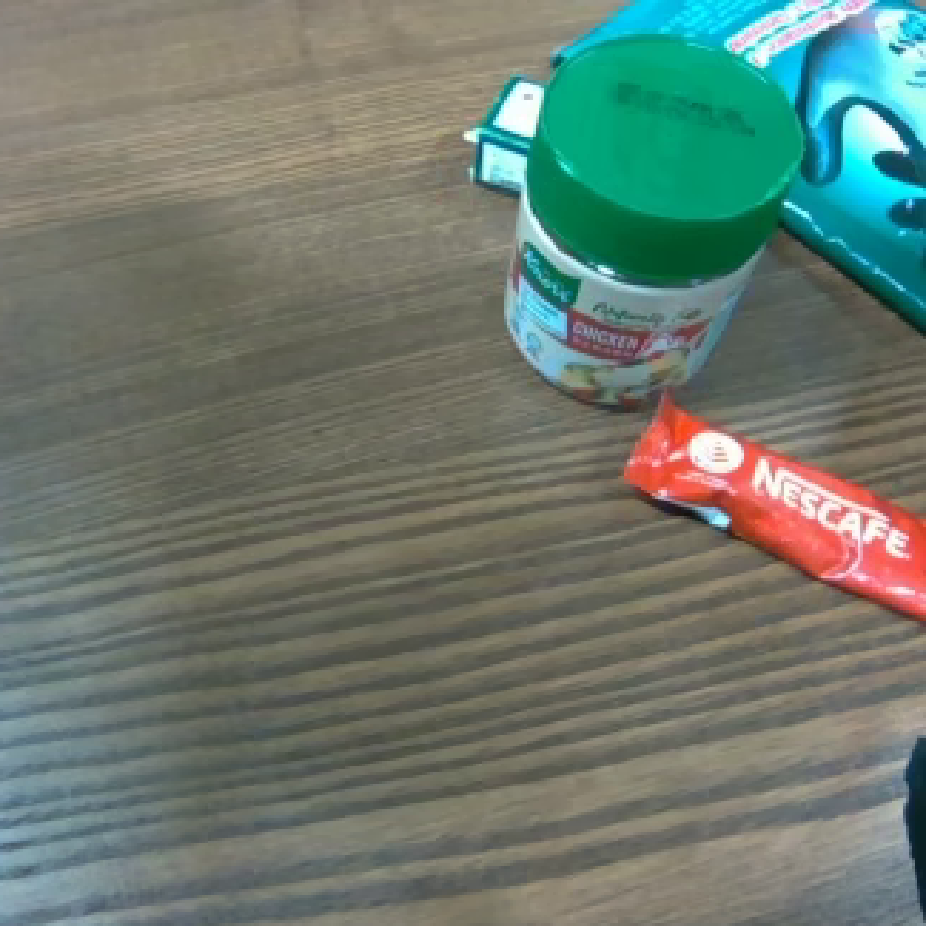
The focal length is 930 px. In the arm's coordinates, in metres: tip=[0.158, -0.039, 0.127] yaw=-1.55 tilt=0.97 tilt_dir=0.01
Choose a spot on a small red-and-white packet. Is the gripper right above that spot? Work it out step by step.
Small red-and-white packet: pixel (819, 519)
Going straight down, the gripper lands at: (421, 880)
Error right in the picture ≈ 0.107 m
Error up in the picture ≈ 0.090 m
Picture right, in the arm's axes = (cos(yaw), sin(yaw)) = (cos(-1.55), sin(-1.55)) = (0.021, -1.000)
Picture up, in the arm's axes = (-sin(yaw), cos(yaw)) = (1.000, 0.021)
Move = error right × picture right + error up × picture up = 0.107 × (0.021, -1.000) + 0.090 × (1.000, 0.021) = (0.092, -0.105) m
New position = tip + move = (0.158, -0.039) + (0.092, -0.105) = (0.250, -0.144) m
Length of the move = √(0.092² + (-0.105)²) = 0.140 m
Lined up (within 0.02 m)? 0.140 ≥ 0.02, so no
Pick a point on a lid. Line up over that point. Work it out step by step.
Lid: pixel (668, 146)
Going straight down, the gripper lands at: (421, 880)
Error right in the picture ≈ 0.055 m
Error up in the picture ≈ 0.156 m
Picture right, in the arm's axes = (cos(yaw), sin(yaw)) = (cos(-1.55), sin(-1.55)) = (0.021, -1.000)
Picture up, in the arm's axes = (-sin(yaw), cos(yaw)) = (1.000, 0.021)
Move = error right × picture right + error up × picture up = 0.055 × (0.021, -1.000) + 0.156 × (1.000, 0.021) = (0.157, -0.052) m
New position = tip + move = (0.158, -0.039) + (0.157, -0.052) = (0.315, -0.091) m
Length of the move = √(0.157² + (-0.052)²) = 0.165 m
Lined up already (within 0.02 m)? 0.165 ≥ 0.02, so no
